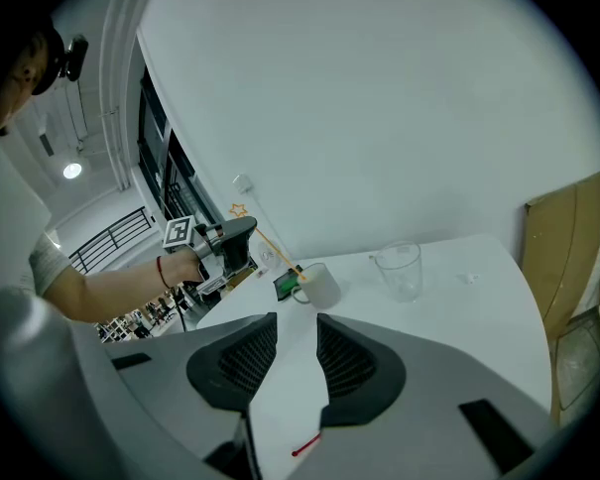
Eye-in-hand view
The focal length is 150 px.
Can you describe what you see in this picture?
Past your two dark gripper jaws is a white table with a light mug, a clear glass and a few small items, while a person on the left holds another gripper near a stick topped with an orange star.
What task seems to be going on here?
A person seems to be using hand-held grippers to handle things on a table, perhaps a stick with a star on its end.
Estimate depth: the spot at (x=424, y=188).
38.2 cm.
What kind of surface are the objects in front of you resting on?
They are resting on a white table with a rounded edge, next to a pale wall.
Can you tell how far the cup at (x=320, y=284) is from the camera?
34.7 cm.
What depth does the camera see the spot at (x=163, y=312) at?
435.8 cm.
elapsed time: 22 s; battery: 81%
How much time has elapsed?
22 seconds have elapsed.
